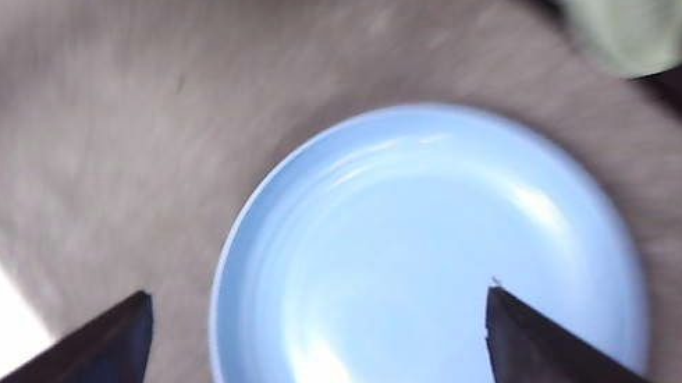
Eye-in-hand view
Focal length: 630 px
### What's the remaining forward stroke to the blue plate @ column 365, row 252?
179 millimetres.

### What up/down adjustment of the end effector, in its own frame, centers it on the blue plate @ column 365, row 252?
Down by 89 millimetres.

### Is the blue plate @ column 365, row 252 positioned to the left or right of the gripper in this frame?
Right.

